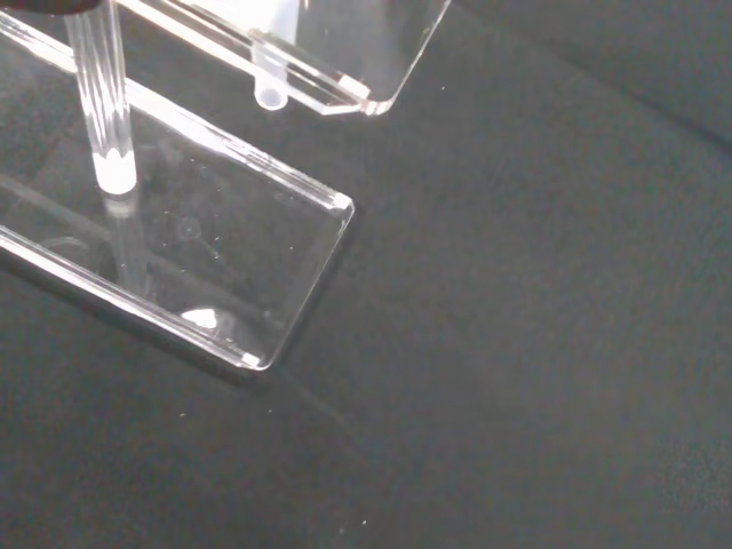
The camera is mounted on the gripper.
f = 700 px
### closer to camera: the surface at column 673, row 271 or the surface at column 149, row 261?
surface at column 149, row 261

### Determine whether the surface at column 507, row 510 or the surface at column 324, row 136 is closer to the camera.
surface at column 507, row 510

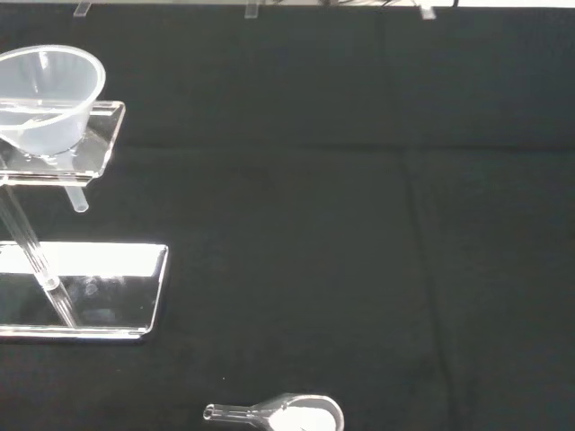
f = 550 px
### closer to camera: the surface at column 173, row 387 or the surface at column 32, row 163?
surface at column 32, row 163

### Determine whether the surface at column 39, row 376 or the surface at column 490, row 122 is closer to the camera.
surface at column 39, row 376

